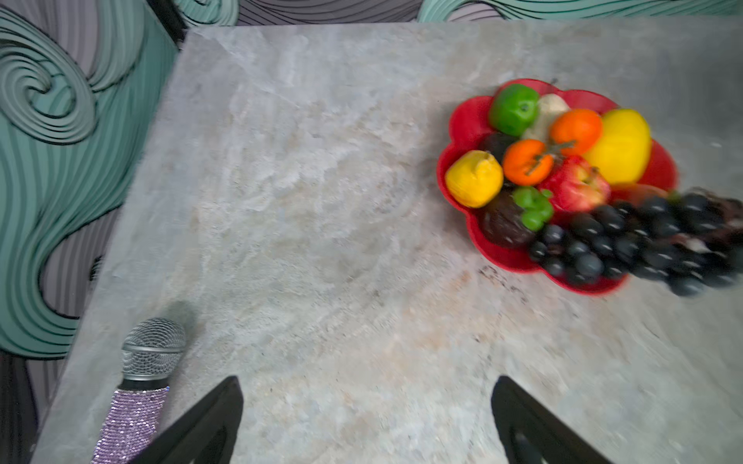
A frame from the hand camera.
Input: How far is the fruit bowl located at (470, 129) from where the picture was taken? In centimeters, please.
Output: 33
Input: How far is the microphone located at (153, 347) from where the picture was taken? In centimeters, please.
Output: 24
Input: Please report the left/right offset of the fruit bowl located at (470, 129) from the gripper. In centimeters, please.
Output: right 14
Input: gripper has to go left to reach the microphone located at (153, 347)?
Output: yep
